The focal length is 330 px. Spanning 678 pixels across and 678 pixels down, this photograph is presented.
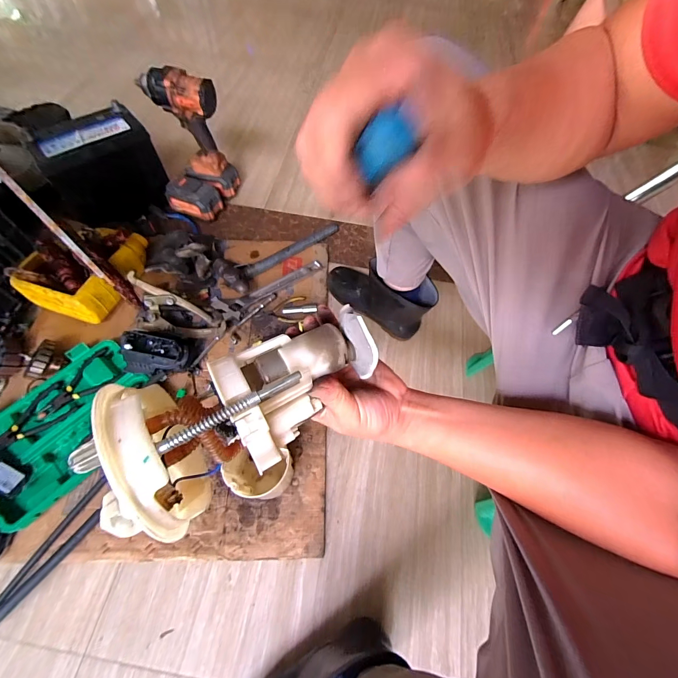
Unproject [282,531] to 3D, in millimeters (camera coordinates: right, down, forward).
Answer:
(-98, 333, 569)

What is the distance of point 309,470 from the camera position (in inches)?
24.30

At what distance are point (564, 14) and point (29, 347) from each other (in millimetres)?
2738

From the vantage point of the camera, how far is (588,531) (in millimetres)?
245

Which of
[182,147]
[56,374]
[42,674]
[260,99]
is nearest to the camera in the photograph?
[42,674]

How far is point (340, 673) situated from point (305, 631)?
161mm

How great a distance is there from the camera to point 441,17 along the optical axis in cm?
161.9

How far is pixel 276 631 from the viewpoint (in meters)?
0.52

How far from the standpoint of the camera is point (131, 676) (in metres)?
0.50

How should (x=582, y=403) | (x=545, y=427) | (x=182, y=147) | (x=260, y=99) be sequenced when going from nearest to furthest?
(x=545, y=427) → (x=582, y=403) → (x=182, y=147) → (x=260, y=99)

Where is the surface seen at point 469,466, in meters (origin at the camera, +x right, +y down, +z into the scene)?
(0.113, 0.111, 0.286)

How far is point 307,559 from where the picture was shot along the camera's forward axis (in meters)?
0.55

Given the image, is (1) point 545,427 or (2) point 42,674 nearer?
(1) point 545,427

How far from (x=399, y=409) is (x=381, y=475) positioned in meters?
0.37

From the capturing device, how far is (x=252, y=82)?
132.2 centimetres

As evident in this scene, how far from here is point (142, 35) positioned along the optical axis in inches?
54.06

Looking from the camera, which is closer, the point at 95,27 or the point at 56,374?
the point at 56,374

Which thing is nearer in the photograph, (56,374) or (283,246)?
(56,374)

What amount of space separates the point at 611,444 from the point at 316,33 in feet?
6.11

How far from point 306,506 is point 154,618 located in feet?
0.94

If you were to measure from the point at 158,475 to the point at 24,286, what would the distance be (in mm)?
736

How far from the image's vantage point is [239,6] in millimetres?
1599

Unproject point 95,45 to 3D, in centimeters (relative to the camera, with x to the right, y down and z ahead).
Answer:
(-100.1, -120.9, 135.0)
